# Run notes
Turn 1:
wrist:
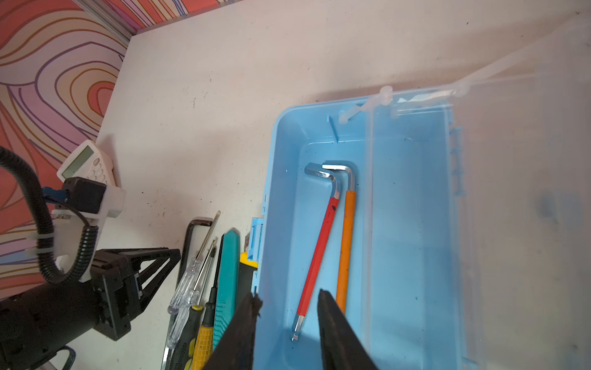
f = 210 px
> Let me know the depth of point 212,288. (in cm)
Approximately 27.7 centimetres.
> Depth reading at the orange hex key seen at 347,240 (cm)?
Approximately 23.1 centimetres.
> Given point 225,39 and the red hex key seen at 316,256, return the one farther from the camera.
Point 225,39.
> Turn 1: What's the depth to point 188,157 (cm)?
Approximately 35.9 centimetres.
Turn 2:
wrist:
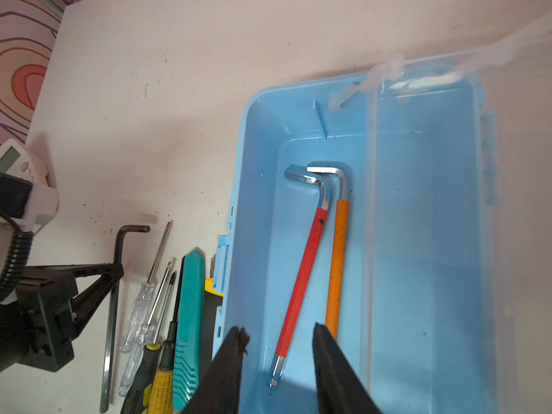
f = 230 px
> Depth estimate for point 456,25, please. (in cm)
Approximately 21.1 centimetres.
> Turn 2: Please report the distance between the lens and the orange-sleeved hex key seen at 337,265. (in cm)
Approximately 20.1 centimetres.
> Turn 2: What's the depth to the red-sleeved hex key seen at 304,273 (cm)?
Approximately 20.9 centimetres.
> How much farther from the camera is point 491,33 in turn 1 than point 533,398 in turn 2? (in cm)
8.8 centimetres.
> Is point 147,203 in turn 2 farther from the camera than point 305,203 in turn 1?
Yes.
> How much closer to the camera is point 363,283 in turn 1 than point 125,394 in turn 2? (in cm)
3.9 centimetres.
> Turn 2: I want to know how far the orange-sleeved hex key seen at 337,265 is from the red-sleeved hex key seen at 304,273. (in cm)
Approximately 3.0 centimetres.
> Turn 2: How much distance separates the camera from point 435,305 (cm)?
Approximately 17.8 centimetres.
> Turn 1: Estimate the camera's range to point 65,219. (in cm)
Approximately 18.0 centimetres.
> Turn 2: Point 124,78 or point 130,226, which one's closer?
Point 130,226.
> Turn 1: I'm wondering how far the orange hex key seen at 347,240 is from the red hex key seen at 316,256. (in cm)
Approximately 3.9 centimetres.
